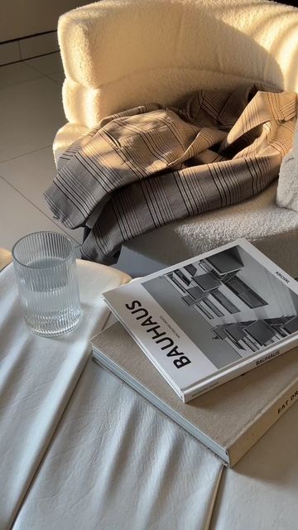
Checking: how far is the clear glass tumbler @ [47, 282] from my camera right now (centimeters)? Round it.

113 cm or so.

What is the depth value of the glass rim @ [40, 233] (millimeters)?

Its depth is about 1186 mm.

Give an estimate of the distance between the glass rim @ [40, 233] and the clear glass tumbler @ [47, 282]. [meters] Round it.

I get 0.09 m.

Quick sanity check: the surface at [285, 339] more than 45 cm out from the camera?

Yes.

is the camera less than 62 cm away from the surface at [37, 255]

No.

